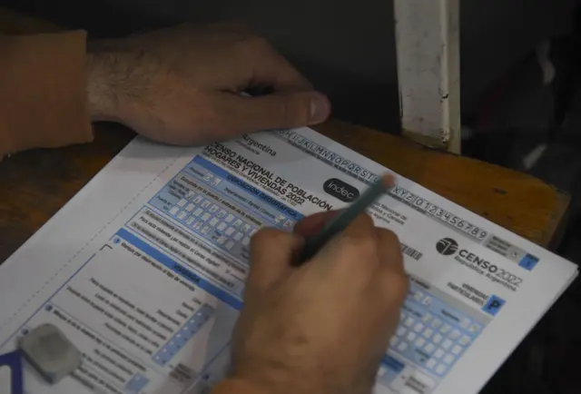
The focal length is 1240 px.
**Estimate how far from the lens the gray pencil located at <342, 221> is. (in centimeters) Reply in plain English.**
Roughly 81.7 centimeters from the viewpoint.

